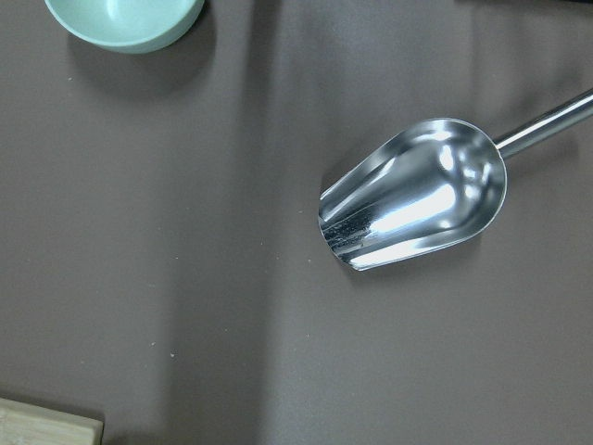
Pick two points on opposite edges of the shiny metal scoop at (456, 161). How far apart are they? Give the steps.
True size ≈ 9.1 cm
Opposite edges: (444, 119), (478, 232)
Size in pixels = sqrt((478 - 444)^2 + (232 - 119)^2) = 118 px
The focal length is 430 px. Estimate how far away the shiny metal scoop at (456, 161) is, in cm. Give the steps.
Depth = focal length * true size / size in pixels = 430 * 9.1 / 118 = 33.2 cm
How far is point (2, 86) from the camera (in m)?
0.39
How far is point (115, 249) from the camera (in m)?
0.38
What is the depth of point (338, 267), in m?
0.37
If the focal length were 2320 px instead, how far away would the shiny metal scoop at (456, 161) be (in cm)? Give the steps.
Depth = focal length * true size / size in pixels = 2320 * 9.1 / 118 = 178.9 cm
